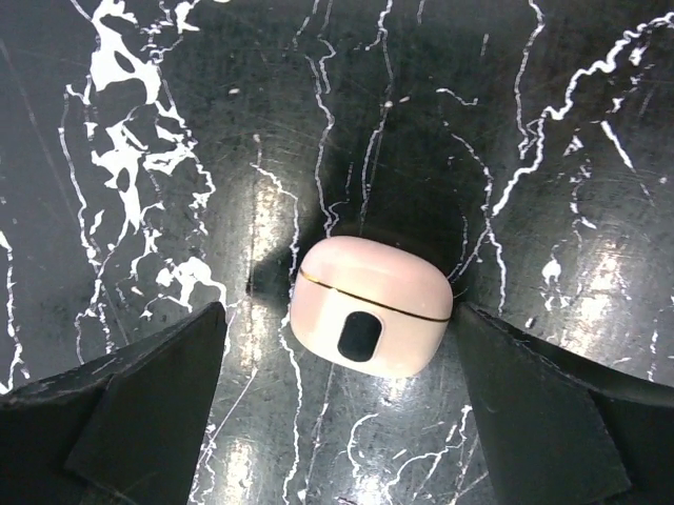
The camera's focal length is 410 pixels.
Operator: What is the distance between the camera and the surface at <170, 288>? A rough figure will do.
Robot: Approximately 17 cm
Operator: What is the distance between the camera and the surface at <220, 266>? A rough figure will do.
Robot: Approximately 16 cm
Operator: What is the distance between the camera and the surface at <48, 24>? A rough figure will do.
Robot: Approximately 15 cm
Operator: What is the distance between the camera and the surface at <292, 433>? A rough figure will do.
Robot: Approximately 18 cm
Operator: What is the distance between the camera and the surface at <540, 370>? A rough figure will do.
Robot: Approximately 8 cm
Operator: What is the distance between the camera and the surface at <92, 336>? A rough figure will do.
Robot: Approximately 18 cm
